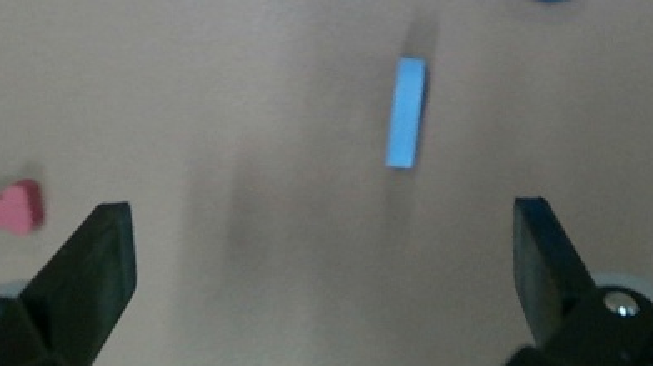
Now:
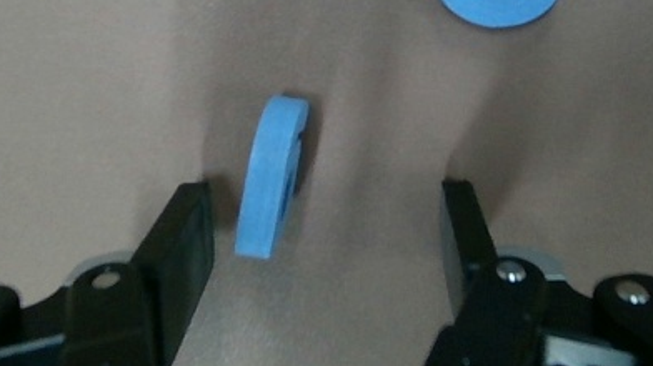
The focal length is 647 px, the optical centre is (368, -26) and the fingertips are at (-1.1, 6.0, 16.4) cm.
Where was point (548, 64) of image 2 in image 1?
[590, 23]
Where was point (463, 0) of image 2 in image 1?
out of view
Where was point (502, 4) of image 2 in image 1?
out of view
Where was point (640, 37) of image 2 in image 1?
out of view
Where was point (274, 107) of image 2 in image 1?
[401, 60]
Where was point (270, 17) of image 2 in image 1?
out of view
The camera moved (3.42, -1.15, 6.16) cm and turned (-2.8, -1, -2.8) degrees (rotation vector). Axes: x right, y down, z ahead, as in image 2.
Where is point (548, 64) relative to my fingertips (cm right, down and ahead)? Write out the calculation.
In image 1: (590, 23)
Lens distortion: small
With the camera's turn undone = (590, 23) rotated by (2.8, 1, 2.8) degrees = (600, 3)
Shift in y = 3 − 64 = -61 px
Pixels from centre = 3 − (-26) = 29 px
Depth = (focal length × move down − pixels from centre × move ahead) ÷ shift = (647 × (-1.15) − 29 × 6.16) ÷ (-61) = (-744.05 − 178.64) ÷ (-61) = -922.69 ÷ (-61) = 15.1 cm
Right of the camera = (x − centre x) × depth ÷ focal length = (548 − 368) × 15.1 ÷ 647 = 4.2 cm
Down from the camera = (y − centre y) × depth ÷ focal length = (64 − (-26)) × 15.1 ÷ 647 = 2.1 cm
Offset = (right, down, depth) − fingertips = (4.2, 2.1, 15.1) − (-1.1, 6.0, 16.4) = (5.3, -3.9, -1.3) cm
Between the fingers? no
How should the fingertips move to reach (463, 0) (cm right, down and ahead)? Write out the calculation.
In image 1: out of view, so can't triangulate
Estimated depth ≈ 14.6 cm
Right of the camera = (x − centre x) × depth ÷ focal length = (463 − 368) × 14.6 ÷ 647 = 2.1 cm
Down from the camera = (y − centre y) × depth ÷ focal length = (0 − (-26)) × 14.6 ÷ 647 = 0.6 cm
Offset = (right, down, depth) − fingertips = (2.1, 0.6, 14.6) − (-1.1, 6.0, 16.4) = (3.2, -5.4, -1.8) cm
Between the fingers? no
